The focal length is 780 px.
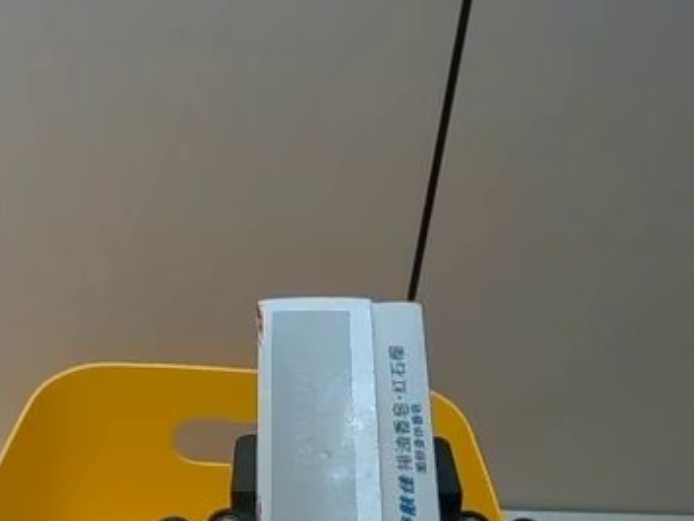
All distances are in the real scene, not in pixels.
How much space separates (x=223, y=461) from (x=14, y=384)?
0.391ft

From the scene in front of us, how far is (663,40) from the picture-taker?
339 millimetres

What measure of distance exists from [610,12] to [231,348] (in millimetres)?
235

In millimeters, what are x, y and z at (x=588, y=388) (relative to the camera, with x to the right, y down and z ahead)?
(133, 71, 432)

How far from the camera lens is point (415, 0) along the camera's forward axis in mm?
324

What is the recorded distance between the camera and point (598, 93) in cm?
34.9

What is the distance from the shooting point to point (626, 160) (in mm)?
365

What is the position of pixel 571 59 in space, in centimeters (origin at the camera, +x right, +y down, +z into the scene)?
(9.5, -8.5, 34.0)

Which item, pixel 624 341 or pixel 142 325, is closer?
pixel 142 325

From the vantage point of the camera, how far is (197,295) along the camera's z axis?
0.38m

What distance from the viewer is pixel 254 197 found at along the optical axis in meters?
0.36

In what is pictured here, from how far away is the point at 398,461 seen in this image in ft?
0.48

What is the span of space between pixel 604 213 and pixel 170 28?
216 millimetres

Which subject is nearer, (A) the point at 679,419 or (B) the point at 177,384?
(B) the point at 177,384

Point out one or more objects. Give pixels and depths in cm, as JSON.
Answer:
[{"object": "red-speckled carton", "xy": [343, 447], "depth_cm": 14.5}]

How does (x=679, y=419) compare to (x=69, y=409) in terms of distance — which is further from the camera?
(x=679, y=419)

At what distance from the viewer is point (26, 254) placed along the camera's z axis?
0.36 metres

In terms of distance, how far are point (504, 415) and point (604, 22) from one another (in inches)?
8.43
